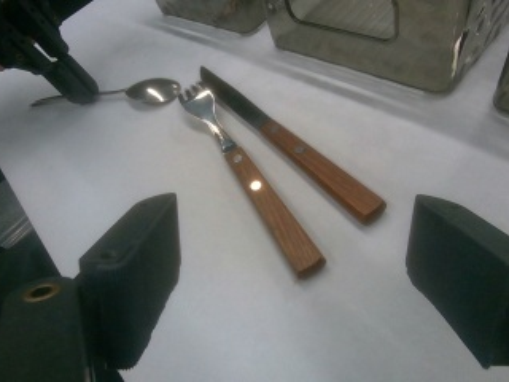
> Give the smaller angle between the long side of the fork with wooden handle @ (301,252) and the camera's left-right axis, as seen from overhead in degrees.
62
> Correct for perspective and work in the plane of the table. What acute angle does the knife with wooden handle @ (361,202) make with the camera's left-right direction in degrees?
55
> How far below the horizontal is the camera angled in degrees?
52
